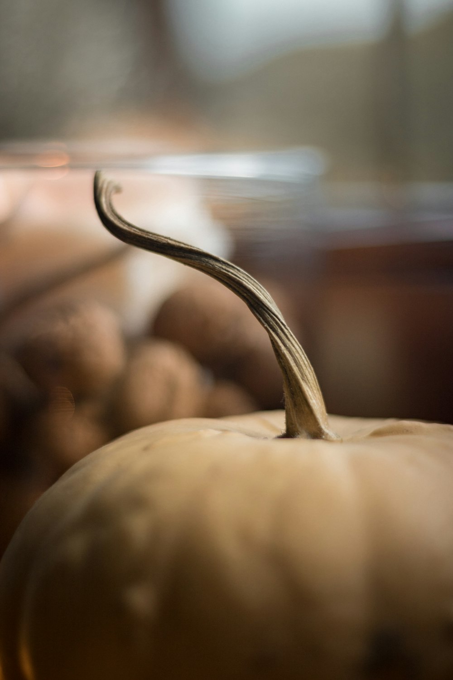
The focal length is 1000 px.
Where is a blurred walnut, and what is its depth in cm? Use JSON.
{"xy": [226, 336], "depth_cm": 25.2}
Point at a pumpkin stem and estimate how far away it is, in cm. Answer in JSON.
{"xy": [253, 297], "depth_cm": 19.5}
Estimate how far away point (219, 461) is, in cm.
17.9
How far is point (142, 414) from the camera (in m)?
0.23
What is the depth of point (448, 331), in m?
0.28
